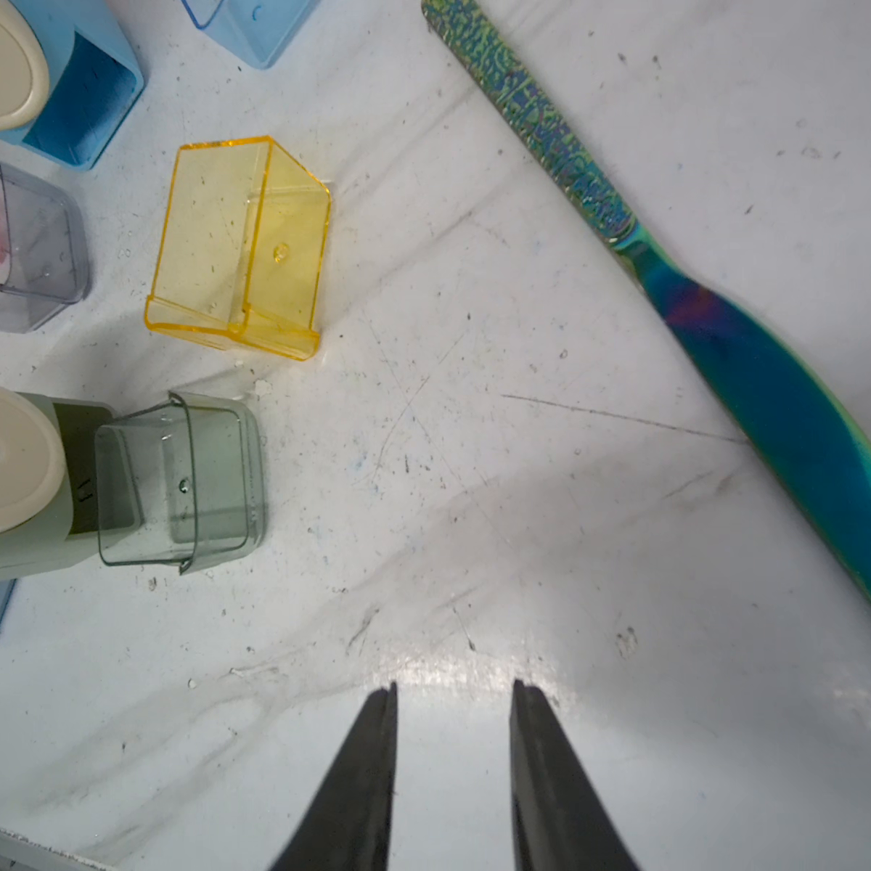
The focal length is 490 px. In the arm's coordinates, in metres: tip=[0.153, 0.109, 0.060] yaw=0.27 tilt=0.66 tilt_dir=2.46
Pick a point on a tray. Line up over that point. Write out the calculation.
Tray: at (182, 484)
Spot straight below the gripper: (531, 632)
Offset right in the image ≈ -0.118 m
Offset up in the image ≈ 0.038 m
Image right, in the arm's axes = (cos(yaw), sin(yaw)) = (cos(0.27), sin(0.27)) = (0.964, 0.267)
Image up, in the arm's axes = (-sin(yaw), cos(yaw)) = (-0.267, 0.964)
Move = offset right × image right + offset up × image up = -0.118 × (0.964, 0.267) + 0.038 × (-0.267, 0.964) = (-0.124, 0.005) m
Goal = tip + move = (0.153, 0.109) + (-0.124, 0.005) = (0.029, 0.114) m
Length of the move = √((-0.124)² + 0.005²) = 0.124 m
Lined up already (within 0.02 m)? 0.124 ≥ 0.02, so no
